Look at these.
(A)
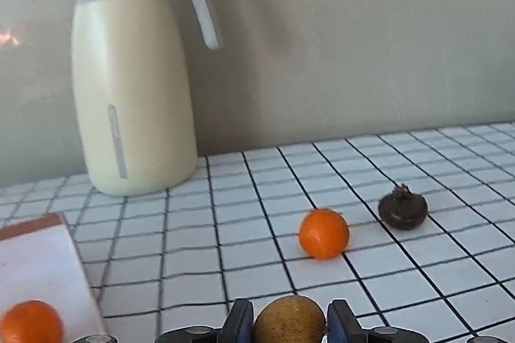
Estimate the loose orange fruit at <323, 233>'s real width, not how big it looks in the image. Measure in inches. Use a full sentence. The loose orange fruit at <323, 233> has a width of 1.6 inches.
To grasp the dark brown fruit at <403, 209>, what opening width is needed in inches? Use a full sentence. Width-wise, the dark brown fruit at <403, 209> comes in at 1.6 inches.
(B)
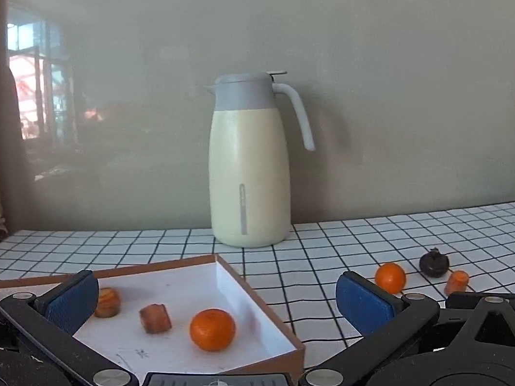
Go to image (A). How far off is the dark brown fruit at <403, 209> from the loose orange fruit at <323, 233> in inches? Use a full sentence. The real-world distance between the loose orange fruit at <323, 233> and the dark brown fruit at <403, 209> is approximately 3.3 inches.
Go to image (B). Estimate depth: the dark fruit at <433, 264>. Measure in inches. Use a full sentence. Seen from the camera, the dark fruit at <433, 264> lies at a depth of 16.1 inches.
